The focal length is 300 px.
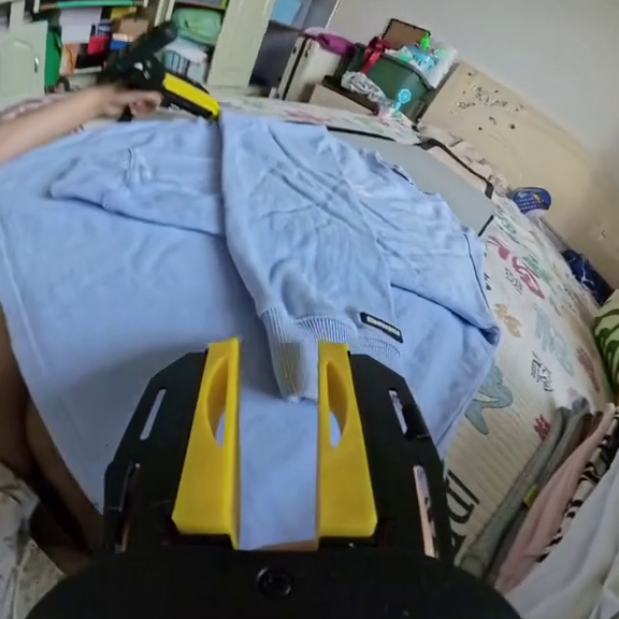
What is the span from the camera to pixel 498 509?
0.274 meters

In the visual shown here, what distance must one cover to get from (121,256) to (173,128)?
1.242 ft

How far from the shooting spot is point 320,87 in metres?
2.142

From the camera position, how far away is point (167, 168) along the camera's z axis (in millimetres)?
387

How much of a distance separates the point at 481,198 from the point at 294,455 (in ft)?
5.323

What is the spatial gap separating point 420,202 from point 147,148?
24.19 inches

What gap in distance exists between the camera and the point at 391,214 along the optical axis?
1.911 ft

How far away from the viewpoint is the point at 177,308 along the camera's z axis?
0.852ft

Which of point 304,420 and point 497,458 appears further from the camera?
point 497,458

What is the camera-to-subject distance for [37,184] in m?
0.283

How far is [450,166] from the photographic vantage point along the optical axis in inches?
65.12

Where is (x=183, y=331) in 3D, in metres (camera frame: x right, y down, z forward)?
(-0.110, 0.018, 0.249)

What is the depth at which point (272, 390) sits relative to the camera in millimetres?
250

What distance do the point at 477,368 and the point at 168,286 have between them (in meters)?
0.423

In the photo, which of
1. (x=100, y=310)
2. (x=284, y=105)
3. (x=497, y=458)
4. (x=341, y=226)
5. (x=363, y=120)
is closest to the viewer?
(x=100, y=310)

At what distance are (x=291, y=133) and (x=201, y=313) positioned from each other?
61.5cm

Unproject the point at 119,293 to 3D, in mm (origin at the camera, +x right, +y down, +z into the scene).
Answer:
(-172, -18, 243)

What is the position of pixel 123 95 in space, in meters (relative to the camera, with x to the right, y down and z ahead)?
(-0.358, -0.452, 0.461)

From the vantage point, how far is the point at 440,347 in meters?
0.397

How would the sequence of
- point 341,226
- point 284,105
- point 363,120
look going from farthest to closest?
point 363,120 → point 284,105 → point 341,226

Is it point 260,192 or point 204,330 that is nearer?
point 204,330

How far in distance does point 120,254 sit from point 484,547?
487 millimetres

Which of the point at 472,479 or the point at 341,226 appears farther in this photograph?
the point at 341,226
